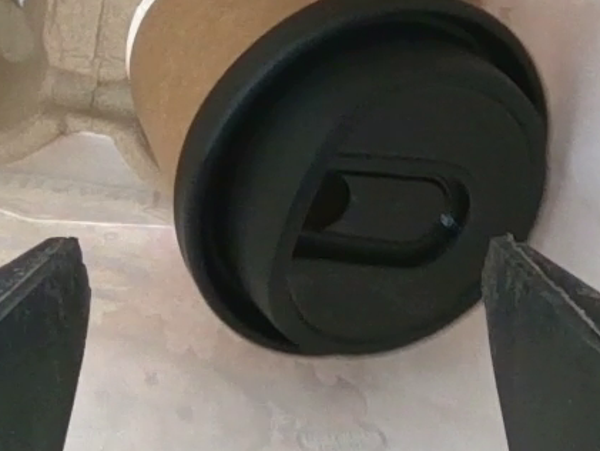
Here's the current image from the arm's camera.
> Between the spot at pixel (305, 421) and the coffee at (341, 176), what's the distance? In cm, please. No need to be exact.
6 centimeters
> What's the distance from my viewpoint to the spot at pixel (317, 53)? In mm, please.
182 millimeters
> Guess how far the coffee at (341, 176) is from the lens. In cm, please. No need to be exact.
19 centimeters
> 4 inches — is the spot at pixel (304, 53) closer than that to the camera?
Nope
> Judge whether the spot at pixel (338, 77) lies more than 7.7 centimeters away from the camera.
Yep
